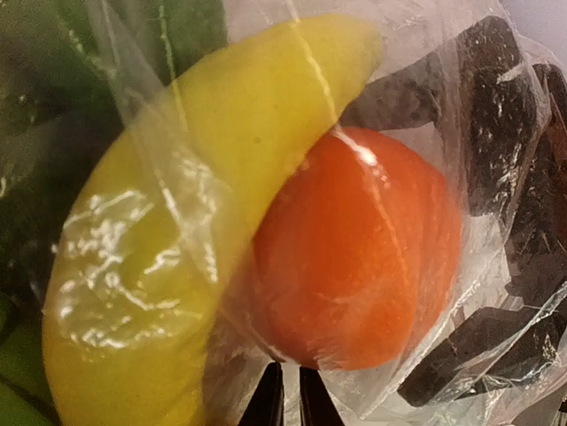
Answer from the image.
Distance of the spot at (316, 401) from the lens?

The depth is 2.6 inches.

